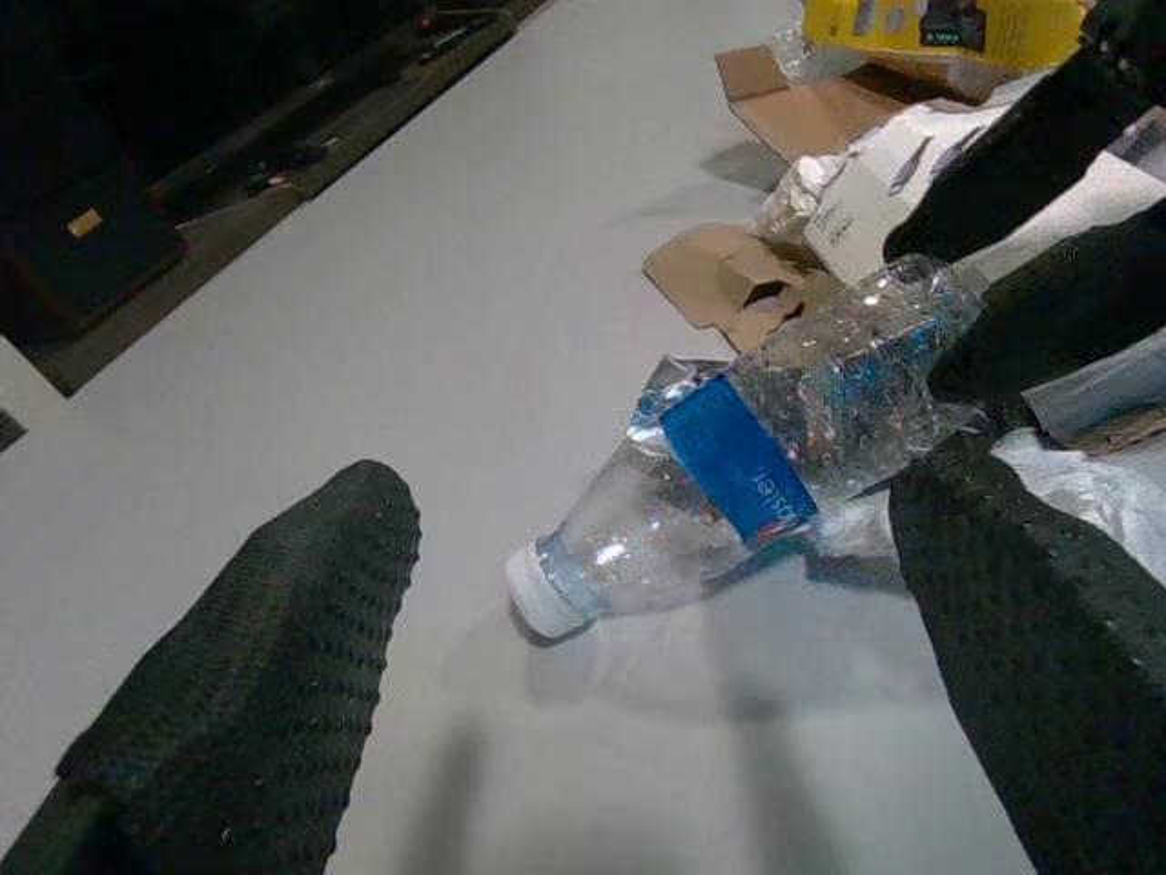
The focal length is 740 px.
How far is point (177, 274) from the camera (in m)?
1.016
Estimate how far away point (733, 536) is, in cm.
20.6
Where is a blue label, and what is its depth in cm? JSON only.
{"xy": [742, 469], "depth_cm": 19.4}
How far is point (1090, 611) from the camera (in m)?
0.061
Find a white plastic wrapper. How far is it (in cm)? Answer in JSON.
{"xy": [787, 210], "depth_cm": 34.0}
